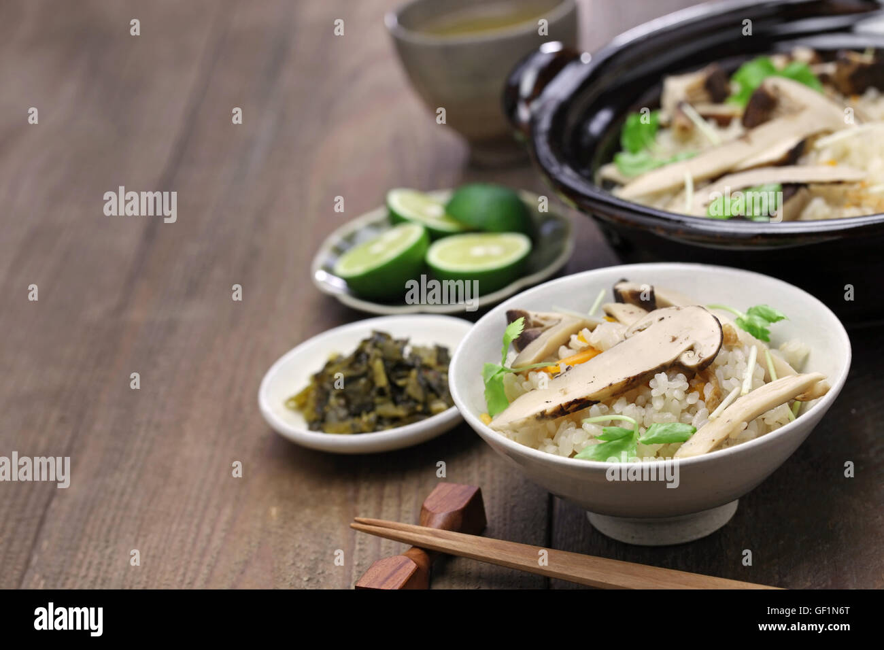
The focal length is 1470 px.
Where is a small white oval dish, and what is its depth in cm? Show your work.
Position in the image: (345, 344)
Edge pixels: (262, 413), (468, 330)
Size in pixels = sqrt((468 - 262)^2 + (413 - 330)^2) = 222 px
Physical size ≈ 8.0 cm
Distance = focal length * physical size / size in pixels = 1470 * 8.0 / 222 = 53.0 cm
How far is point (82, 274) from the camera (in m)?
0.647
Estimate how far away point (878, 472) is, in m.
0.446
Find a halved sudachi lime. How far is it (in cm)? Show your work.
Position in the image: (480, 258)
Edge pixels: (427, 259), (527, 256)
Size in pixels = sqrt((527 - 427)^2 + (259 - 256)^2) = 100 px
Physical size ≈ 3.9 cm
Distance = focal length * physical size / size in pixels = 1470 * 3.9 / 100 = 57.3 cm
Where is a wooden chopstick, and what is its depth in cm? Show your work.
Position in the image: (555, 559)
Edge pixels: (350, 524), (774, 588)
Size in pixels = sqrt((774 - 350)^2 + (588 - 524)^2) = 429 px
Physical size ≈ 12.2 cm
Distance = focal length * physical size / size in pixels = 1470 * 12.2 / 429 = 41.8 cm
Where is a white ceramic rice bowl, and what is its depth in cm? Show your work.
Position in the image: (697, 475)
Edge pixels: (477, 432), (848, 369)
Size in pixels = sqrt((848 - 477)^2 + (432 - 369)^2) = 376 px
Physical size ≈ 11.0 cm
Distance = focal length * physical size / size in pixels = 1470 * 11.0 / 376 = 43.0 cm
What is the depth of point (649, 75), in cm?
57.8
